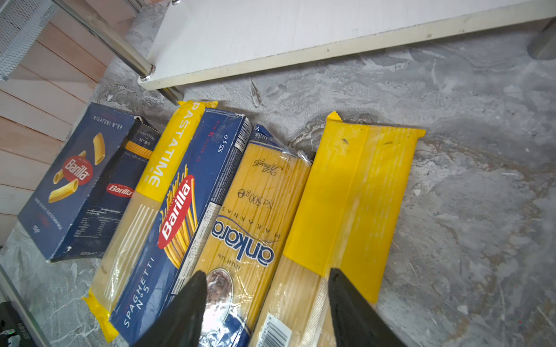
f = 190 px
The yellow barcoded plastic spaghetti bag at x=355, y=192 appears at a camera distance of 6.9 in.
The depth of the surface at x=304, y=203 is 7.6 in.
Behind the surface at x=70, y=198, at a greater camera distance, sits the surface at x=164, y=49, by 1.8 in.
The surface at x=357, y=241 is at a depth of 6.4 in.
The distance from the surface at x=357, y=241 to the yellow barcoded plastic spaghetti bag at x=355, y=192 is 1.5 in.
